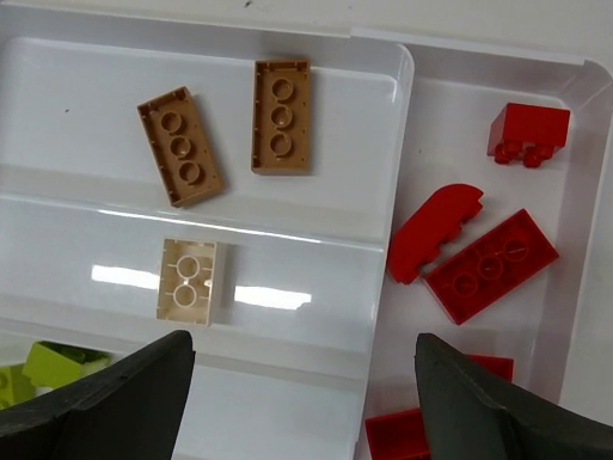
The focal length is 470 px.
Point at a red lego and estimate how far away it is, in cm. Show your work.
Position in the image: (528, 134)
Edges: (524, 164), (532, 106)
Apparent size = sqrt((532 - 524)^2 + (164 - 106)^2) = 59 px
True size ≈ 3.2 cm
Depth = focal length * true size / apparent size = 470 * 3.2 / 59 = 25.5 cm
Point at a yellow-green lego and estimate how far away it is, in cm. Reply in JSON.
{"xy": [55, 365], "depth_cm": 25.5}
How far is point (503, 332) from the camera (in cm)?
26.5
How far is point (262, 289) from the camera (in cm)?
27.7
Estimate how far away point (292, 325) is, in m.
0.275
